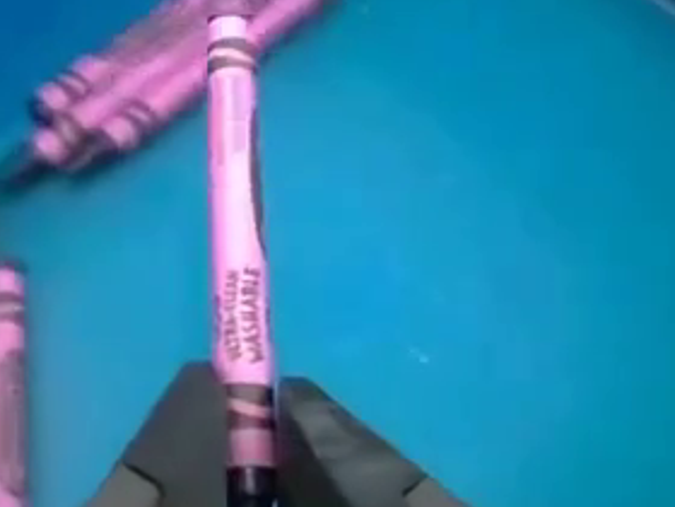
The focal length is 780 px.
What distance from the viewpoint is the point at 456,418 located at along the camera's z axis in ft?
0.57

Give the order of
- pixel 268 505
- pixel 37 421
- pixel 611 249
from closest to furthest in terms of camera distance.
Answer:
pixel 268 505, pixel 37 421, pixel 611 249

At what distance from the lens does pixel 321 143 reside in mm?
200

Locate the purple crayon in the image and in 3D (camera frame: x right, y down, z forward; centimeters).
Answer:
(235, 252), at (-1.4, 0.0, 10.9)

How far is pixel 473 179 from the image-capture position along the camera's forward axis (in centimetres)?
20.3

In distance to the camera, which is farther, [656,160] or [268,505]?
[656,160]

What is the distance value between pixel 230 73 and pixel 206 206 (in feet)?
0.21

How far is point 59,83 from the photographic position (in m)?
0.18

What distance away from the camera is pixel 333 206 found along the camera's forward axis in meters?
0.19

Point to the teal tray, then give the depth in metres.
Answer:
[652,300], 0.197 metres

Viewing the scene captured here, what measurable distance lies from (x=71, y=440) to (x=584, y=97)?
155 mm

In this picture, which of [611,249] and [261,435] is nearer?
[261,435]

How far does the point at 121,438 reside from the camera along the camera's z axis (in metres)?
0.16

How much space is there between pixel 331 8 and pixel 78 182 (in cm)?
8.6

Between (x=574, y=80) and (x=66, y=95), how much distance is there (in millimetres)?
132

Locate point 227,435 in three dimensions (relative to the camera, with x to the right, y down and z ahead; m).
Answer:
(-0.013, 0.021, 0.091)

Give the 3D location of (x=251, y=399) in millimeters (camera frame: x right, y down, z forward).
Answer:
(-11, 18, 98)

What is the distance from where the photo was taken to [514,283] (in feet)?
0.63

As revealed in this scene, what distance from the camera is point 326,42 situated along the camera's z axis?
0.703 ft
